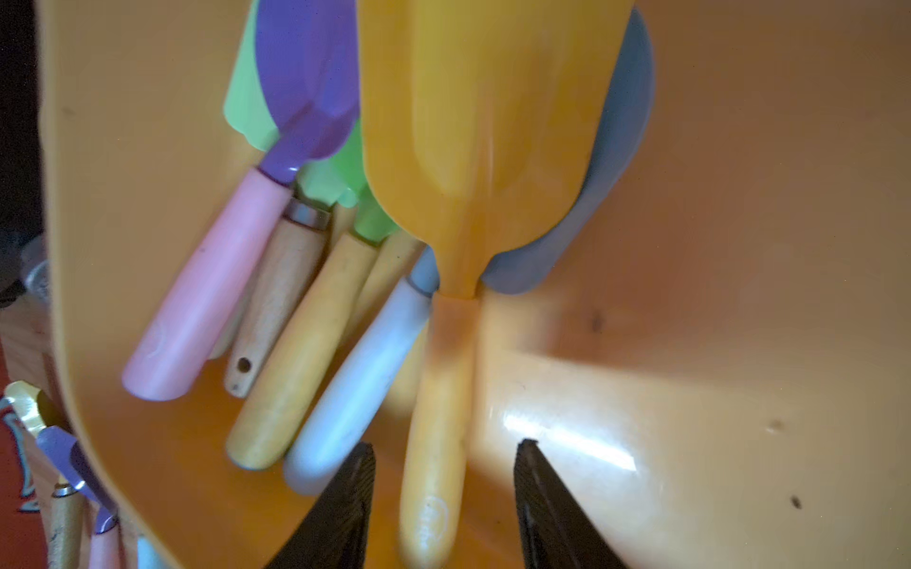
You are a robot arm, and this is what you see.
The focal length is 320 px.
[request] The arm must reach the pink handle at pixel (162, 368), starting from the purple shovel at pixel (305, 32); which direction across the image is that, left or right?
[reply] left
[request] If a reach ended at the yellow shovel at pixel (485, 78) instead of the pink handle, which way must the arm go to fix it, left or right?
[reply] left
[request] If your gaze crosses the photo side to side and lands on the yellow shovel at pixel (485, 78) earlier than the purple shovel at pixel (305, 32), which edge is it heading toward, left or right?
[reply] left
